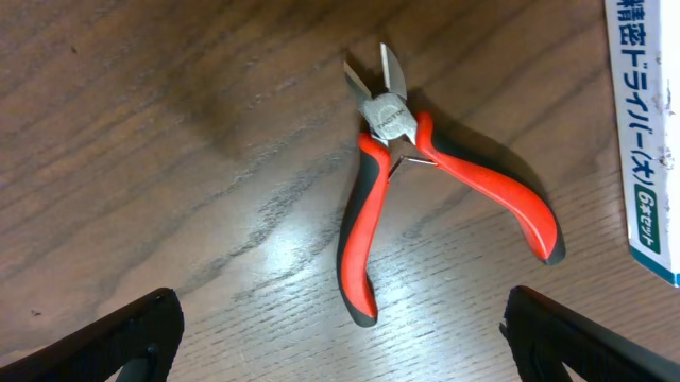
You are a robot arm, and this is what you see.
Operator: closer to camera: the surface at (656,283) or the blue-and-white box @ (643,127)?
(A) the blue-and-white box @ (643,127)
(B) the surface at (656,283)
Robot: A
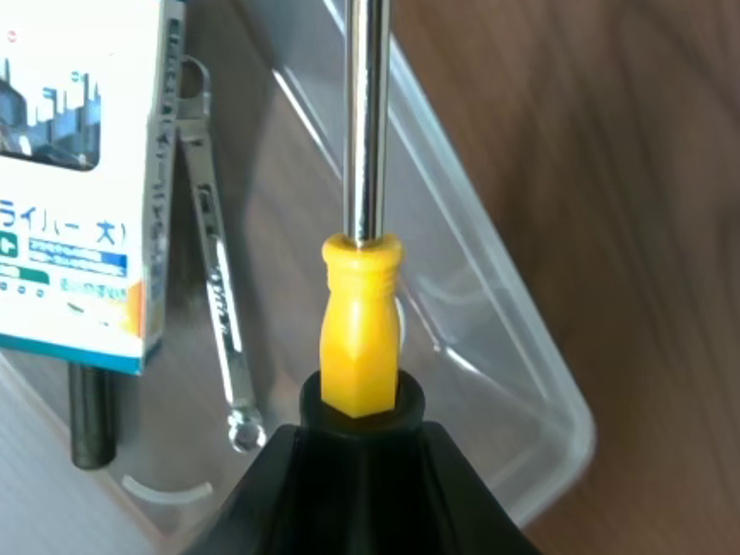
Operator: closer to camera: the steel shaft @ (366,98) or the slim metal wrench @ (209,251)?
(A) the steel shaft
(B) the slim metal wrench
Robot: A
